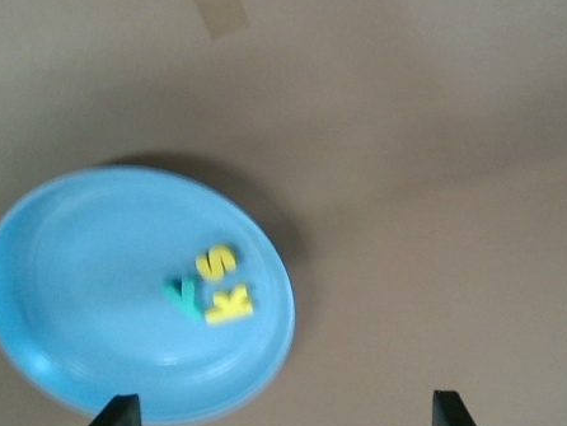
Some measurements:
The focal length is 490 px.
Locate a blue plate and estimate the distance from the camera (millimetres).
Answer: (75, 285), 346 millimetres
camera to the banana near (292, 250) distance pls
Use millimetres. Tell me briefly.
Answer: I'd need a view that shows the banana, and this one doesn't.
